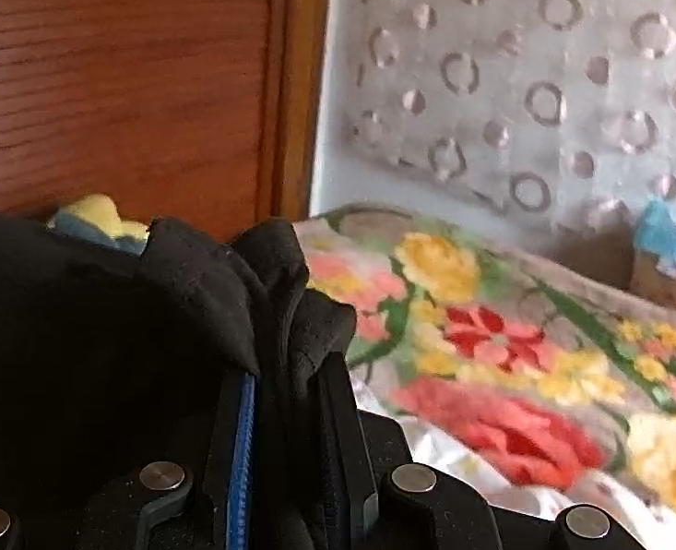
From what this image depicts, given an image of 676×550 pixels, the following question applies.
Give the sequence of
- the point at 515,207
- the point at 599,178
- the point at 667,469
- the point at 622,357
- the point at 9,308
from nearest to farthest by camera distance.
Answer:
1. the point at 9,308
2. the point at 667,469
3. the point at 622,357
4. the point at 599,178
5. the point at 515,207

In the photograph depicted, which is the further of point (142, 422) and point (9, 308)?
point (9, 308)

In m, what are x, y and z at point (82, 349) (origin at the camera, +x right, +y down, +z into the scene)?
(-0.076, 0.024, 0.159)

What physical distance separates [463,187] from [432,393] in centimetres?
128.6

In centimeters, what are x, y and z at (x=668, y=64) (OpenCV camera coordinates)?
(103.5, -61.1, 145.1)

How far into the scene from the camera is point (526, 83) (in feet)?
5.695

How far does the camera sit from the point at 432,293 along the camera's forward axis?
1.135 m

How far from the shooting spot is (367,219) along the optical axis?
1.318 metres

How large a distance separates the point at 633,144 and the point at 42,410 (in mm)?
1848

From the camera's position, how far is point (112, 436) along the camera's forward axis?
0.471 feet

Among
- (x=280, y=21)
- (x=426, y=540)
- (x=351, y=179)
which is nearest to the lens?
(x=426, y=540)

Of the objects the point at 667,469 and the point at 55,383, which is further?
the point at 667,469

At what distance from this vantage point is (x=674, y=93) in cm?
147.9

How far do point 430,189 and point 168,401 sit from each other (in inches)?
79.73

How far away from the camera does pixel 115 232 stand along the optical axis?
667 mm

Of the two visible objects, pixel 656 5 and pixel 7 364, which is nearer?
pixel 7 364

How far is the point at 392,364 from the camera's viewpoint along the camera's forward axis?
0.925 meters

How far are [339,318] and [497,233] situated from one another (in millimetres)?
1966

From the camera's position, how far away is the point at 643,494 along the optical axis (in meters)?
0.706

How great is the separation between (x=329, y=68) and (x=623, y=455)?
1799 millimetres

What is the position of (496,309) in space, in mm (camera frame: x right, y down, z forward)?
(320, 73, 1119)

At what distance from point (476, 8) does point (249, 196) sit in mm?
1085

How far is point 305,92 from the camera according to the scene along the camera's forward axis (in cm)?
207.3
